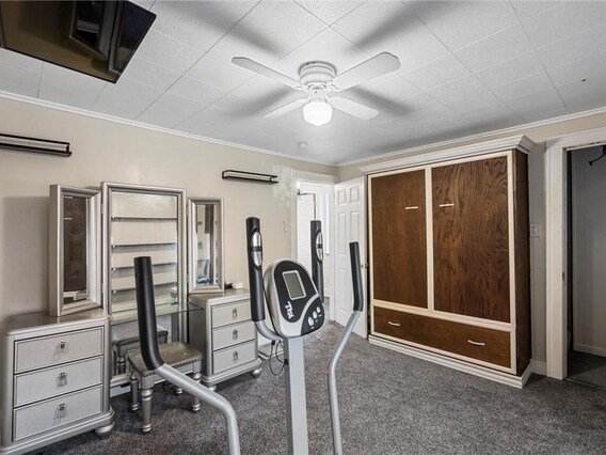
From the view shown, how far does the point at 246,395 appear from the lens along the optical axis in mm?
2727

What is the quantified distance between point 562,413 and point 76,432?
3.39 meters

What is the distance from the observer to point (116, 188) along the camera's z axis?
9.22 feet

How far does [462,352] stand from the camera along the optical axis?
3.06m

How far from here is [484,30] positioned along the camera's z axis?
1.57 m

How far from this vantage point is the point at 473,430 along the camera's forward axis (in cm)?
215

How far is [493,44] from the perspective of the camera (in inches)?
66.5

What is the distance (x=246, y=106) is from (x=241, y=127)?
57 centimetres

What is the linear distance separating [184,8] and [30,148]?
1774mm

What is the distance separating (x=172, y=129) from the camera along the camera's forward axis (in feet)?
10.5

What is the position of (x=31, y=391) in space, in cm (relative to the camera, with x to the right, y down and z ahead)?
(-165, 100, 204)

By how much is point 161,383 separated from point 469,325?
2.88 m

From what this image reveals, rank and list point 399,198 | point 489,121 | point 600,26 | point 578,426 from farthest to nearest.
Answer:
point 399,198, point 489,121, point 578,426, point 600,26

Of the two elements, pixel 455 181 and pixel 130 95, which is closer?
pixel 130 95

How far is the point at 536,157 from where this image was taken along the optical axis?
297 centimetres

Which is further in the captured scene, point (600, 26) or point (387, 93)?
point (387, 93)

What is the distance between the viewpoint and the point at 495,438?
207 cm

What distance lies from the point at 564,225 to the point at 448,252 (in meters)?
1.03

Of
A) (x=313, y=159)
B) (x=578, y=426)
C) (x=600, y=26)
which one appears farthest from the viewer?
(x=313, y=159)

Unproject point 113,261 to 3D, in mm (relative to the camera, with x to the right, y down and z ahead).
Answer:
(-1586, 282, 2783)

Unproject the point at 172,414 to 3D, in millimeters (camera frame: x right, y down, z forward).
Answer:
(-985, 1418, 2488)

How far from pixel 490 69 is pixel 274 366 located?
10.3 feet

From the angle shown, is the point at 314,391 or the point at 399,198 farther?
the point at 399,198
